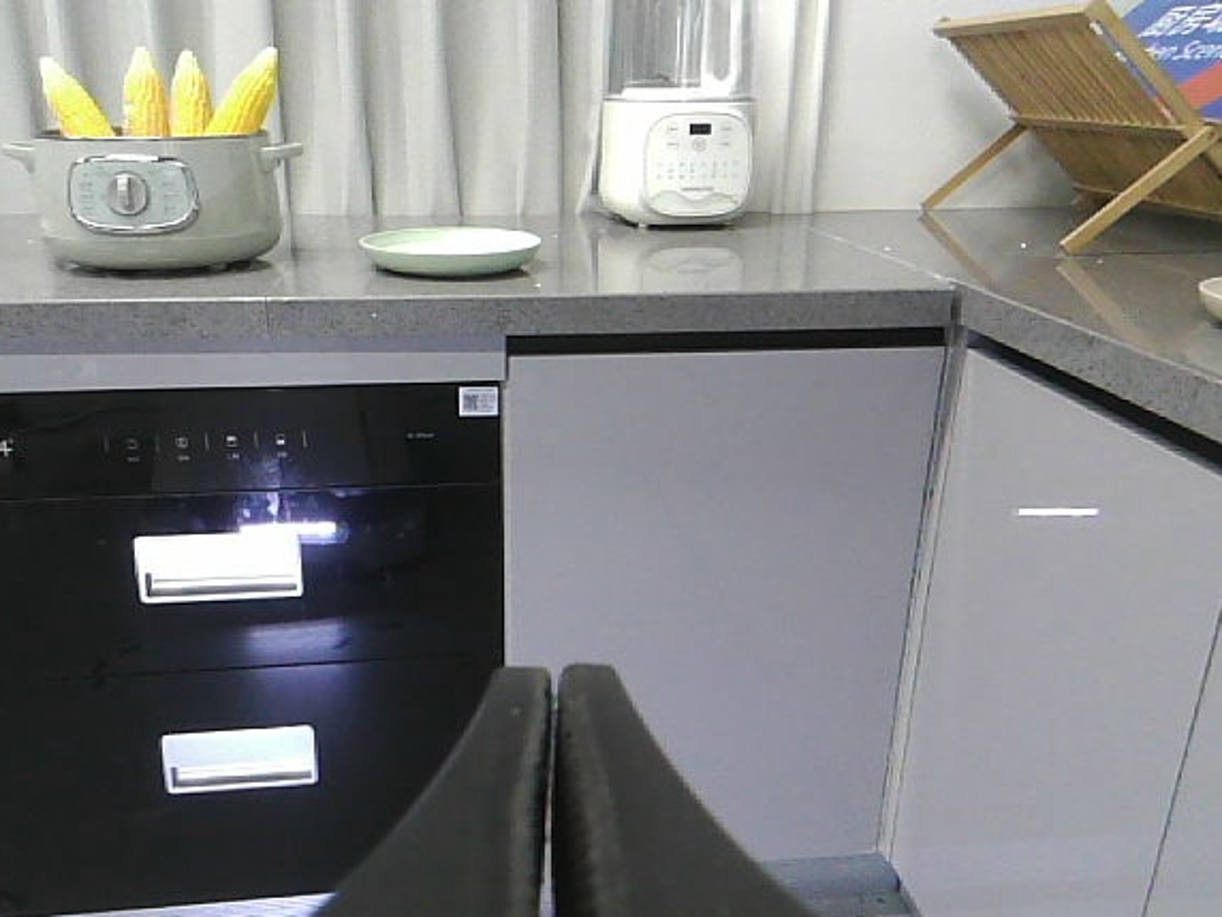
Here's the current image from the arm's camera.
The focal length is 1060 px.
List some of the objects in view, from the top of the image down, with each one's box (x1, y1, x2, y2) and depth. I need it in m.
- white blender: [598, 0, 754, 227]; 1.407 m
- yellow corn cob: [205, 47, 278, 135]; 1.140 m
- yellow corn cob: [124, 47, 169, 137]; 1.191 m
- yellow corn cob: [171, 49, 212, 137]; 1.199 m
- yellow corn cob: [38, 58, 115, 137]; 1.138 m
- gray cooking pot: [2, 130, 303, 269]; 1.039 m
- white plate: [359, 227, 540, 278]; 1.090 m

